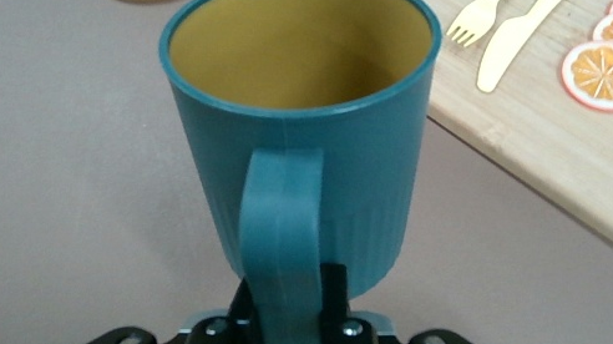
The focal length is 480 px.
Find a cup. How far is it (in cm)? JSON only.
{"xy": [300, 67], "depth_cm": 16.8}
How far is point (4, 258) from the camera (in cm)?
30.3
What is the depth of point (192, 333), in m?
0.12
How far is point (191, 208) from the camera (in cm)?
31.8
